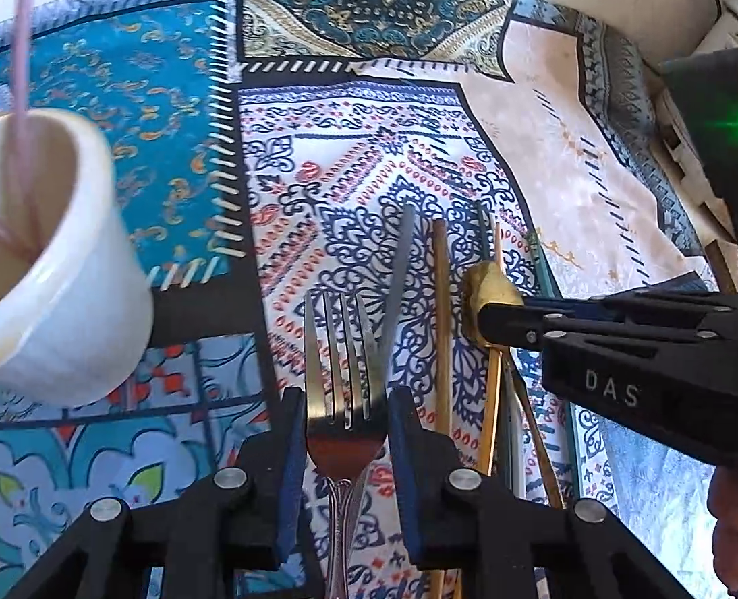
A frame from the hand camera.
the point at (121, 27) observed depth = 23.1 centimeters.
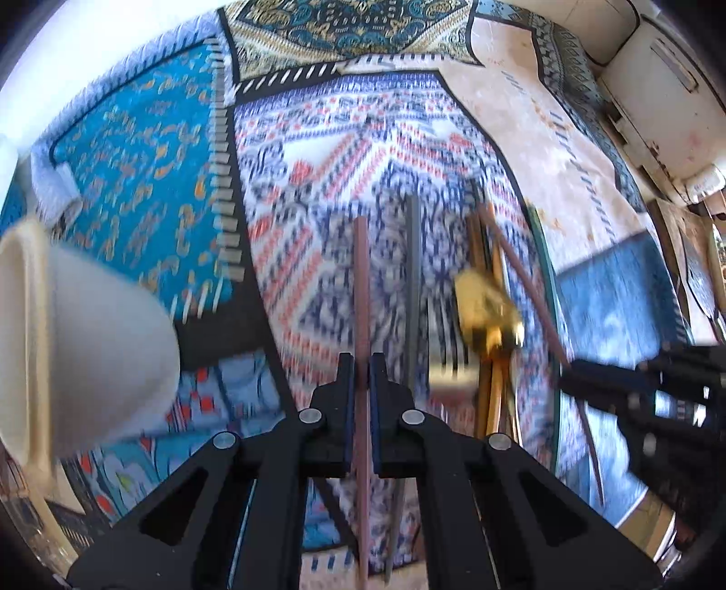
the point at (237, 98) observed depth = 15.8 centimeters.
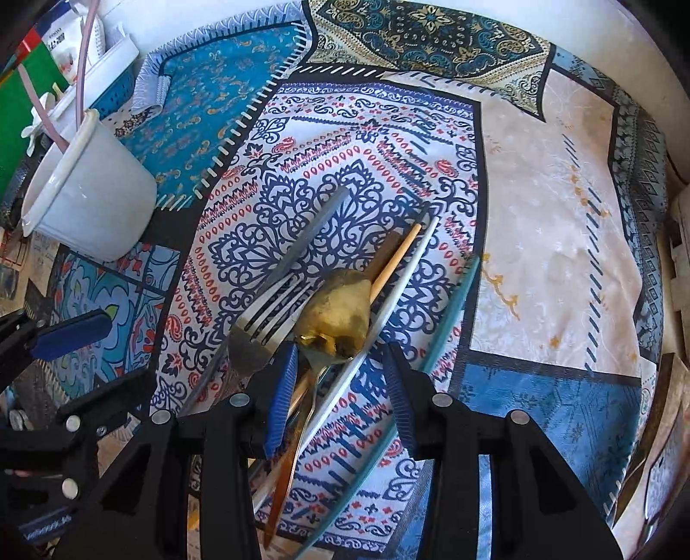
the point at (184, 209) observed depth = 15.9 centimeters.
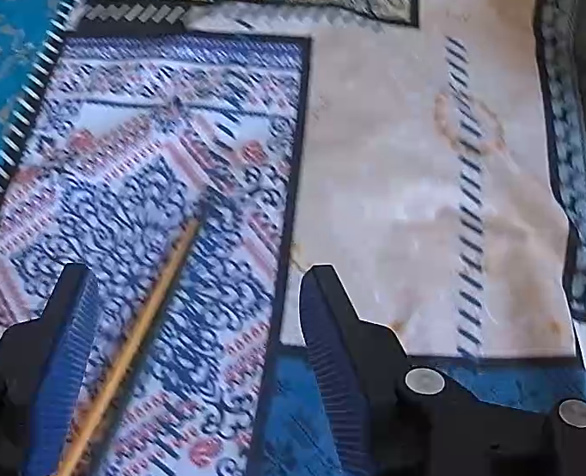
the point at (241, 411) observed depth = 25.7 centimeters.
